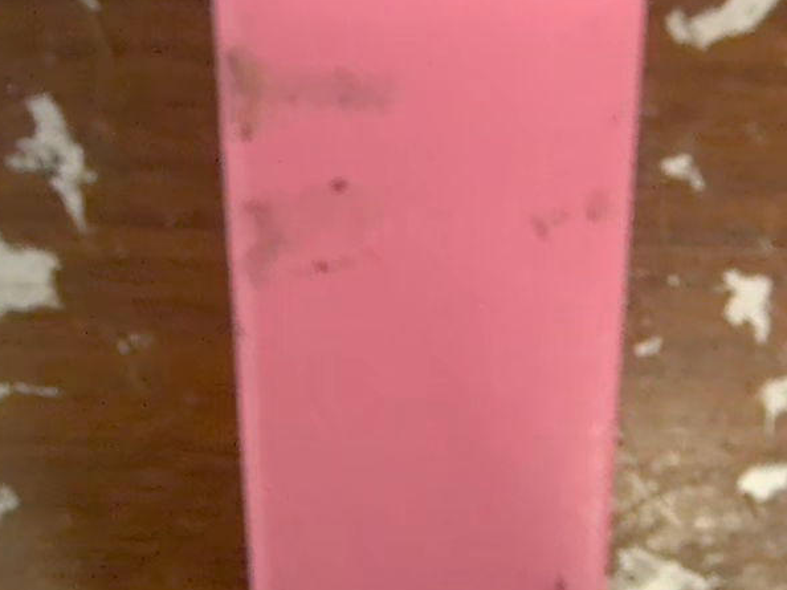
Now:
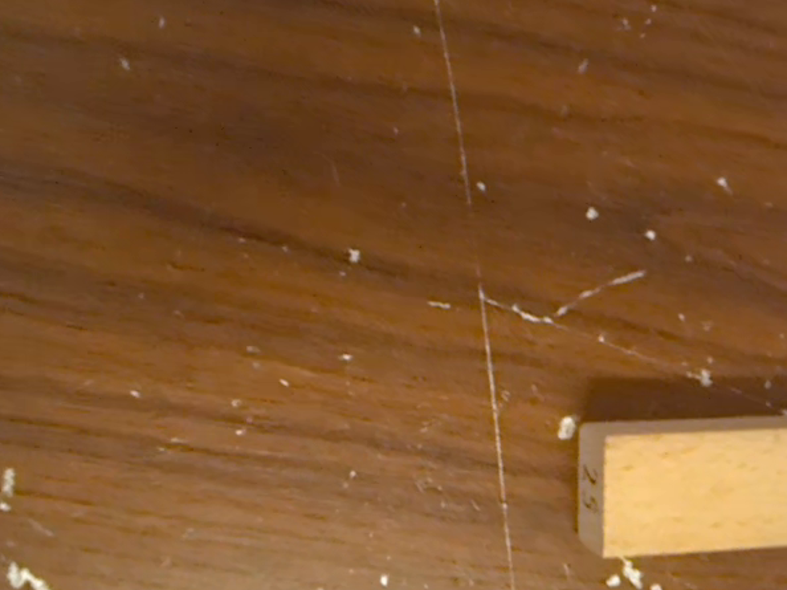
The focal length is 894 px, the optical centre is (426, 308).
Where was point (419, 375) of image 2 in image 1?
out of view
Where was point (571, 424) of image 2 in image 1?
out of view
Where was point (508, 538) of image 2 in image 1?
out of view
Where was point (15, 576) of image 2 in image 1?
out of view
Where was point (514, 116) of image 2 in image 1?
out of view
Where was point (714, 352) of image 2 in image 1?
out of view
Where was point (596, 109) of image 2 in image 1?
out of view
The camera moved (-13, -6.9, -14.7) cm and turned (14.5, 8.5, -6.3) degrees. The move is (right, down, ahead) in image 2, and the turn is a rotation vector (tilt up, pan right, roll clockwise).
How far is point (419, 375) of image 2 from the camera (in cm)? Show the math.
Match in image 1: out of view, so can't triangulate
Depth by eye ≈ 18.6 cm
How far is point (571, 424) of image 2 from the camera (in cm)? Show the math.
Match in image 1: out of view, so can't triangulate
Depth by eye ≈ 19.4 cm
